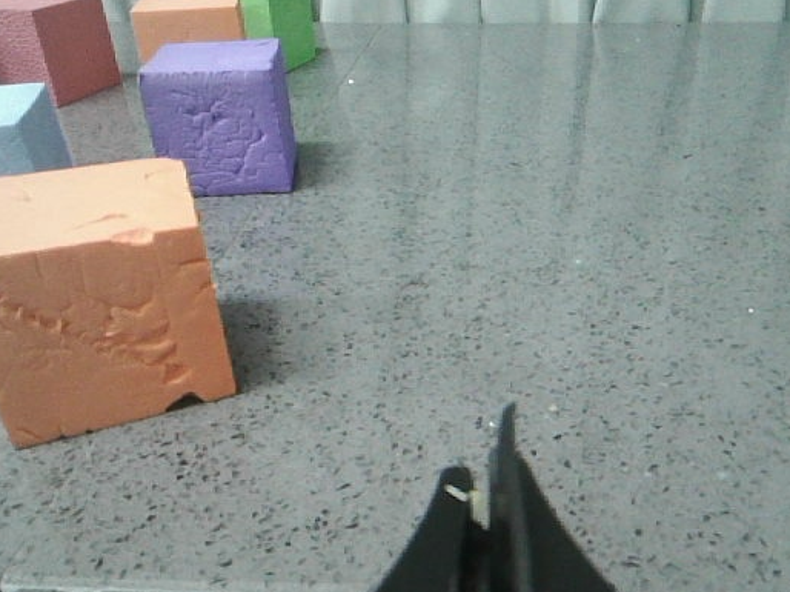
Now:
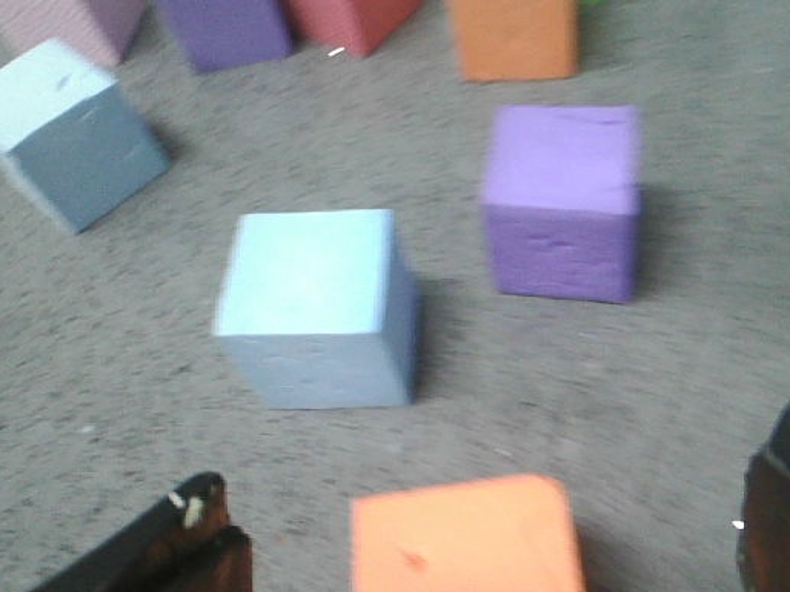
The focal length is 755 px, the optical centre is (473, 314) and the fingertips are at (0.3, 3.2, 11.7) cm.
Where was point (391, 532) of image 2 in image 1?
[7, 189]
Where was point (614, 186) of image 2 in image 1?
[257, 62]
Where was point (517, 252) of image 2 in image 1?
[180, 135]
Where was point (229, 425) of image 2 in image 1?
out of view
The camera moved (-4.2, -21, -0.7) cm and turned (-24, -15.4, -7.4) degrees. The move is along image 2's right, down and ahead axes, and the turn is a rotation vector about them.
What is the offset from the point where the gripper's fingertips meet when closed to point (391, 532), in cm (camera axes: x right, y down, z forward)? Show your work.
Same point in image 1: (7, 189)
Lens distortion: small
Corrected for the turn = (7, 189) rotated by (24, 15.4, 7.4) degrees = (239, -197)
Shift in y = -197 - 532 = -729 px
Pixels from centre = -197 - 314 = -511 px
Depth = (focal length * move down - pixels from centre * move ahead) / shift = (755 * (-21) - (-511) * (-0.7)) / (-729) = (-15855 - 357.7) / (-729) = -16212.7 / (-729) = 22.2 cm
Right of the camera = (x - centre x) * depth / focal length = (391 - 473) * 22.2 / 755 = -2.4 cm
Down from the camera = (y - centre y) * depth / focal length = (532 - 314) * 22.2 / 755 = 6.4 cm
Offset = (right, down, depth) - fingertips = (-2.4, 6.4, 22.2) - (0.3, 3.2, 11.7) = (-2.7, 3.2, 10.5) cm
Between the fingers? no
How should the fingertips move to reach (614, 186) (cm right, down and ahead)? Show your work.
Same point in image 1: (257, 62)
Lens distortion: small
Corrected for the turn = (257, 62) rotated by (24, 15.4, 7.4) degrees = (504, -377)
Shift in y = -377 - 186 = -563 px
Pixels from centre = -377 - 314 = -691 px
Depth = (focal length * move down - pixels from centre * move ahead) / shift = (755 * (-21) - (-691) * (-0.7)) / (-563) = (-15855 - 483.7) / (-563) = -16338.7 / (-563) = 29.0 cm
Right of the camera = (x - centre x) * depth / focal length = (614 - 473) * 29.0 / 755 = 5.4 cm
Down from the camera = (y - centre y) * depth / focal length = (186 - 314) * 29.0 / 755 = -4.9 cm
Offset = (right, down, depth) - fingertips = (5.4, -4.9, 29.0) - (0.3, 3.2, 11.7) = (5.1, -8.1, 17.3) cm
Between the fingers? no
